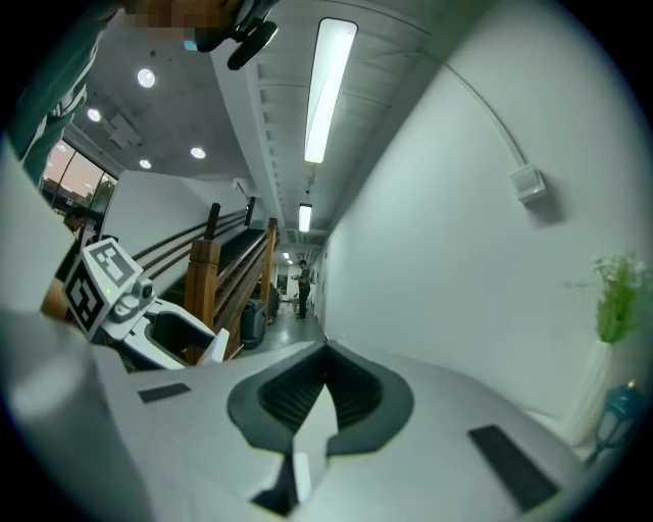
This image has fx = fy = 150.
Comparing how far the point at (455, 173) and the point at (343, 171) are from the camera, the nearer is the point at (455, 173).
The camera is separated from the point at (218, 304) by 116 cm.
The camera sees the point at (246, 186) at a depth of 356 cm.
